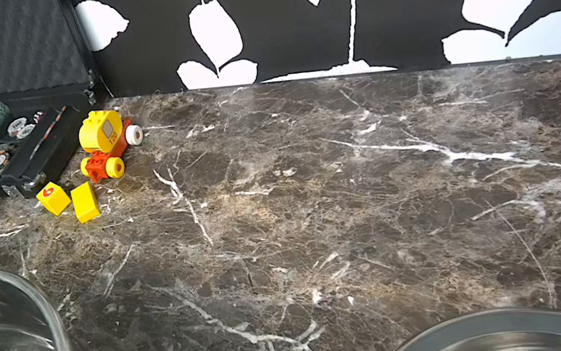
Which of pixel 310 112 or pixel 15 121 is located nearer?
pixel 310 112

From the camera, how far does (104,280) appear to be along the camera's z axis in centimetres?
41.1

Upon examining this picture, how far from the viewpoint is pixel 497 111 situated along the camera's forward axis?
1.628ft

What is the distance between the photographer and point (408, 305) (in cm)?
35.1

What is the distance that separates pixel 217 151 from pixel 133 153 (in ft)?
0.44

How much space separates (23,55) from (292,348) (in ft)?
2.04

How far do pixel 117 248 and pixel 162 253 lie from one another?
6.1 cm

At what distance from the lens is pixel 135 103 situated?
0.64m

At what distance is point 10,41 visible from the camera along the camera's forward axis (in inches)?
24.44

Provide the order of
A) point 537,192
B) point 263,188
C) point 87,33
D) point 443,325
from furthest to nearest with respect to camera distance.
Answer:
point 87,33, point 263,188, point 537,192, point 443,325

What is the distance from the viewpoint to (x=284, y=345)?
0.34 metres

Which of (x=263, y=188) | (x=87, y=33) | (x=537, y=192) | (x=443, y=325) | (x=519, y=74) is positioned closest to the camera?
(x=443, y=325)

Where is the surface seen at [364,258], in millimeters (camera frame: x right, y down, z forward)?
(75, 76, 388)

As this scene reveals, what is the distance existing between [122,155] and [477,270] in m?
0.45

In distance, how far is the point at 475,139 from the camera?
0.47 m

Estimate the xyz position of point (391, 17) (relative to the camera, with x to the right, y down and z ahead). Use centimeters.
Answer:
(12.5, -17.1, 55.5)

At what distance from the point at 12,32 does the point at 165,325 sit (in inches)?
20.99

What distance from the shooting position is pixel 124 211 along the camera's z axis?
48.1 cm

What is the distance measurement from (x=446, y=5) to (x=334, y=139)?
0.608 ft

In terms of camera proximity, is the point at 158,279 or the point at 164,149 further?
the point at 164,149

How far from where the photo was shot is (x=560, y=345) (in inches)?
12.35

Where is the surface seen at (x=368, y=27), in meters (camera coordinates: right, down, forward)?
(0.101, -0.165, 0.565)

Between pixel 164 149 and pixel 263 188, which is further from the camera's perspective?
pixel 164 149
